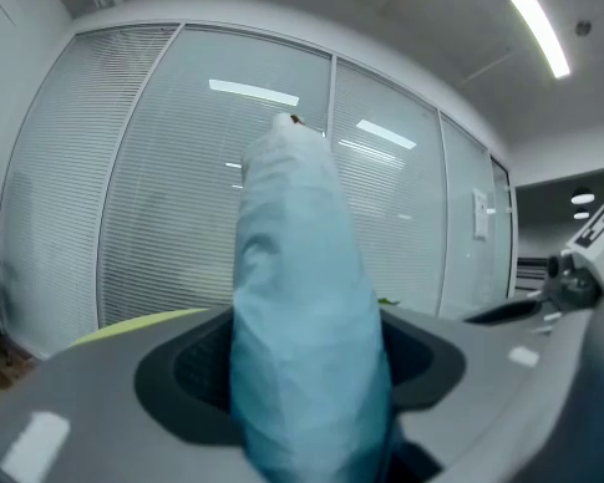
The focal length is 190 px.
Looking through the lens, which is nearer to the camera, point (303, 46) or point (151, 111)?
point (151, 111)

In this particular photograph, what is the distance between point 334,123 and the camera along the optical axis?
38.54 inches

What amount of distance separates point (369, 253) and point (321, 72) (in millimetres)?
1220

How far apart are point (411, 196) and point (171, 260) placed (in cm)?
147.7

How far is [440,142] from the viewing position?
128.2cm

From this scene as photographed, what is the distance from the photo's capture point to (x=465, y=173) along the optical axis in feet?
4.595

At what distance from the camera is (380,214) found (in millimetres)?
1089

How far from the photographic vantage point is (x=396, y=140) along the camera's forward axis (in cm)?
112.2

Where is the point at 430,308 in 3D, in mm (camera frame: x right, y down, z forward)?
(972, 537, 1275)

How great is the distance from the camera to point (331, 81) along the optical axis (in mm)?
955

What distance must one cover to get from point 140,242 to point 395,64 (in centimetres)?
230.3

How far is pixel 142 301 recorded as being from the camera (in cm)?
74.2

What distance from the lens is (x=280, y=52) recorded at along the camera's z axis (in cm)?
85.6

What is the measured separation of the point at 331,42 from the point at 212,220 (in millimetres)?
1561

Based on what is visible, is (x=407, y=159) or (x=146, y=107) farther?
(x=407, y=159)

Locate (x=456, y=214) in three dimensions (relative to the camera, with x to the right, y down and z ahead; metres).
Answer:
(1.325, -0.187, 1.341)

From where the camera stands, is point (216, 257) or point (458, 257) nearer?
point (216, 257)
